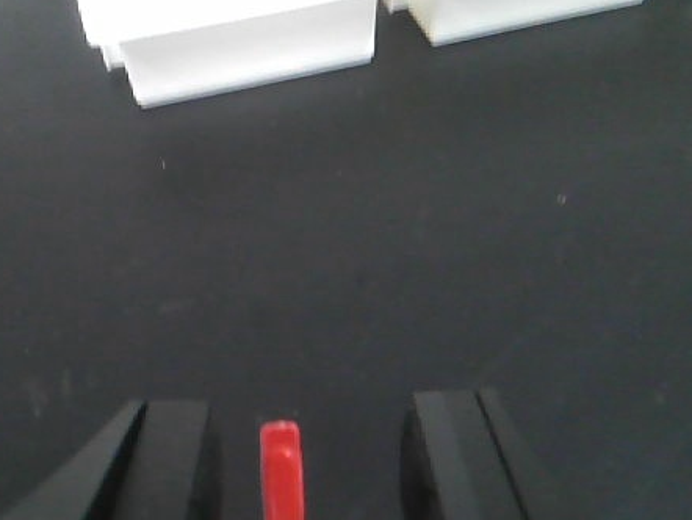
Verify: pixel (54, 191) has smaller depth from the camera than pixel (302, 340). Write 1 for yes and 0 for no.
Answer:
0
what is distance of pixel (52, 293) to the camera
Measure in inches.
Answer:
12.9 in.
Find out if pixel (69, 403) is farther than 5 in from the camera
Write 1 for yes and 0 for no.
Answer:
1
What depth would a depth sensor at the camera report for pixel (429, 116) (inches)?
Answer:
15.7 in.
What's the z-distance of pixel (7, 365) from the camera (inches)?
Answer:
11.9 in.
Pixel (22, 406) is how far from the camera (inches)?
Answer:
11.3 in.
